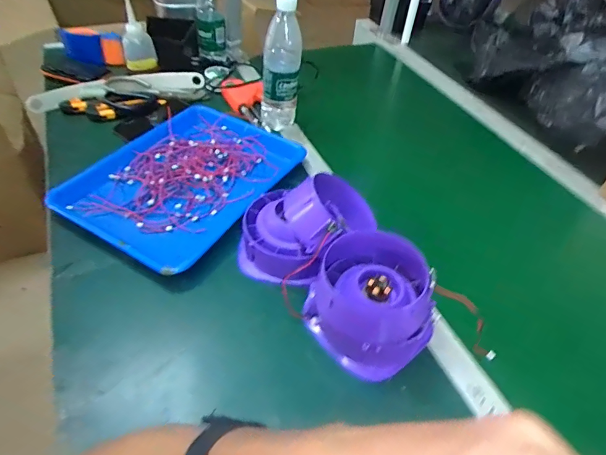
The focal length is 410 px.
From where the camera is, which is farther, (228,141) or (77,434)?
(228,141)

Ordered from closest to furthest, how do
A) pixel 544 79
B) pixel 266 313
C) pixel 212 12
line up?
pixel 266 313, pixel 544 79, pixel 212 12

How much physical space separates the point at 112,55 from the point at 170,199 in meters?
0.45

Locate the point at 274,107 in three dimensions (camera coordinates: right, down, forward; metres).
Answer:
(-0.054, -0.230, 0.793)

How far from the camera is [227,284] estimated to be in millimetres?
538

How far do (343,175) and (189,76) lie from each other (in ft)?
1.28

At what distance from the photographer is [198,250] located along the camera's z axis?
0.53 meters

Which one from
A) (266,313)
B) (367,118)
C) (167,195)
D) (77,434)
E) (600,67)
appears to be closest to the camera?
(77,434)

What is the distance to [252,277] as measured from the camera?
54.8cm

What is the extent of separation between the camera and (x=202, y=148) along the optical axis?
2.281ft

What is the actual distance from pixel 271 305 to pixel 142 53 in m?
0.61

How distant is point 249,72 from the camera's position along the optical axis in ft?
2.96

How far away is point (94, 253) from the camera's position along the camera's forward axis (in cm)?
53.6

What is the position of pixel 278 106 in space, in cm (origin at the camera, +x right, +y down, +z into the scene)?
(-4.7, -23.3, 79.5)

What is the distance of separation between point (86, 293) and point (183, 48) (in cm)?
61.0

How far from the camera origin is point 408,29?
43.32 inches

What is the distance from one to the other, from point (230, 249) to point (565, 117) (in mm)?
623

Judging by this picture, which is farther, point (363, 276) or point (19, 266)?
point (19, 266)

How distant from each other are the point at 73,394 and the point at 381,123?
1096mm

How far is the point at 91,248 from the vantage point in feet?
1.76

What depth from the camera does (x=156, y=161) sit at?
64.0 cm

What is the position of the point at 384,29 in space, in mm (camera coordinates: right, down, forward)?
(224, -544, 1137)

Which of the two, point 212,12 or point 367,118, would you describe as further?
point 367,118
